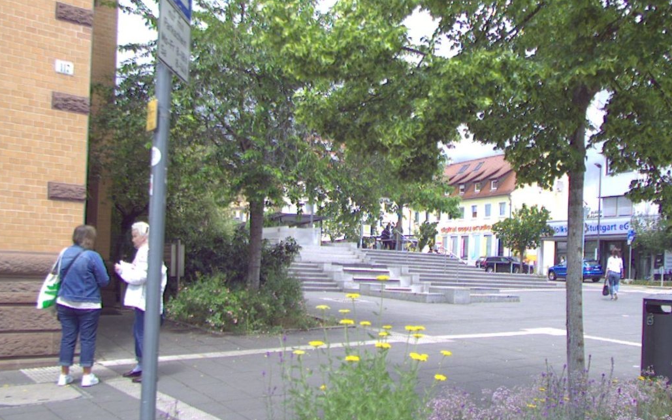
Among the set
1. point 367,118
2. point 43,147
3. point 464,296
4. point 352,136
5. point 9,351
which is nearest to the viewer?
point 367,118

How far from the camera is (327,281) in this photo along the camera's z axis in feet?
71.0

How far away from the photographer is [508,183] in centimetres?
6771

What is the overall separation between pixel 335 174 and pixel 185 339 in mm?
3526

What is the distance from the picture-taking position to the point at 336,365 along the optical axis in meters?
7.90

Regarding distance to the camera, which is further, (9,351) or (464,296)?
(464,296)

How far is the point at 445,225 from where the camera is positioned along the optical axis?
243 feet

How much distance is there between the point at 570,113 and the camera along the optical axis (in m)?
4.68

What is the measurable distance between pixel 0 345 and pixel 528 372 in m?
6.30

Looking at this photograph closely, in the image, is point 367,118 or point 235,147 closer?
point 367,118

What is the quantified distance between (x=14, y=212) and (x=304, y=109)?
463 cm

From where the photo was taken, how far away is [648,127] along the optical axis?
12.5ft

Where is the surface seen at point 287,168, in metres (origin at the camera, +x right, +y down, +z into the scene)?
(-0.75, -0.61, 10.04)

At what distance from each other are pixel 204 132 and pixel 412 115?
701cm

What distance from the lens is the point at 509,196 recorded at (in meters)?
66.1

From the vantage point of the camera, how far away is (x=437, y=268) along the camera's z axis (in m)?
26.1

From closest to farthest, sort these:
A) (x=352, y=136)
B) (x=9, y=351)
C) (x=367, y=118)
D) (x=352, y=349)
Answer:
(x=367, y=118)
(x=352, y=136)
(x=9, y=351)
(x=352, y=349)

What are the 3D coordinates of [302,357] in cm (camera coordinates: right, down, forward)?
(-44, 187, 840)

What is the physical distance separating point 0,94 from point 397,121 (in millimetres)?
5664

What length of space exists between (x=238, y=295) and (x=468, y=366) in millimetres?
4086

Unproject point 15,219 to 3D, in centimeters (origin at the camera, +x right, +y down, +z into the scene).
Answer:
(-378, 11, 763)

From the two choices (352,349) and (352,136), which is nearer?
(352,136)

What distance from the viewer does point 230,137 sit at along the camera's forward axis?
1023 cm
